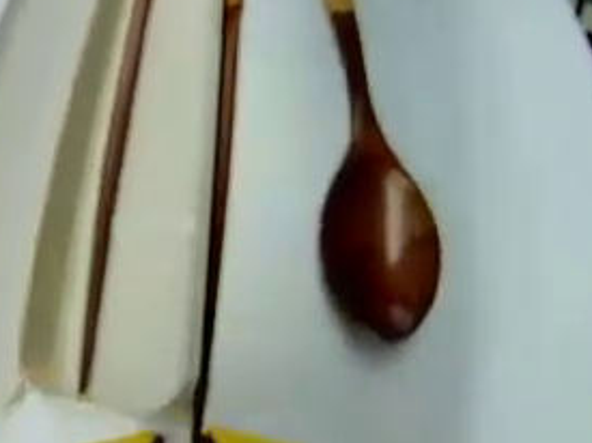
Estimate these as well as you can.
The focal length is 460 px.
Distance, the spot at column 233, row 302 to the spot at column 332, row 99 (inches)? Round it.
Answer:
3 inches
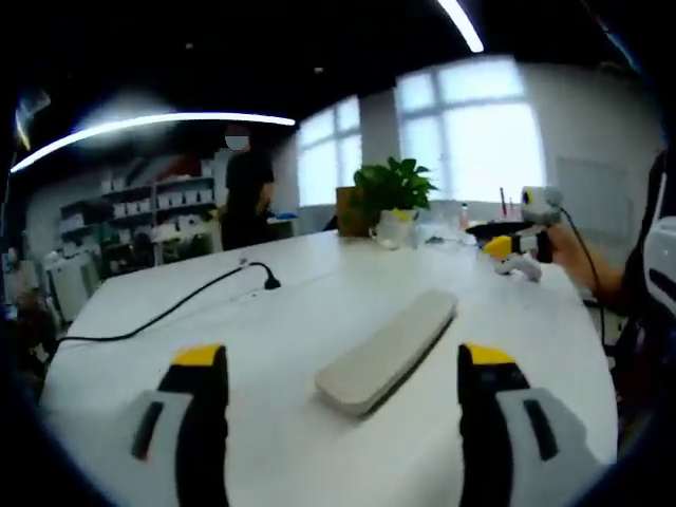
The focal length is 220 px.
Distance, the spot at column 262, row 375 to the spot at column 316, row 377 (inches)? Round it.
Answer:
3 inches
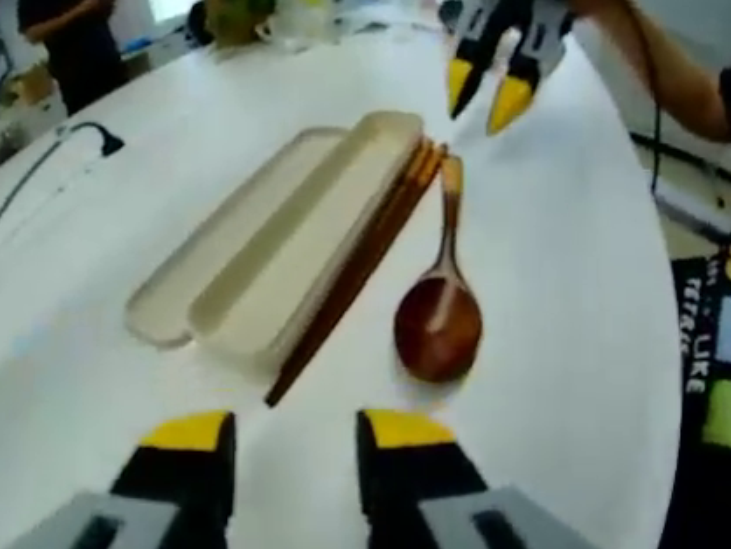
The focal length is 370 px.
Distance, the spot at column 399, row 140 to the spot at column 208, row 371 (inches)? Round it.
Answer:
9 inches
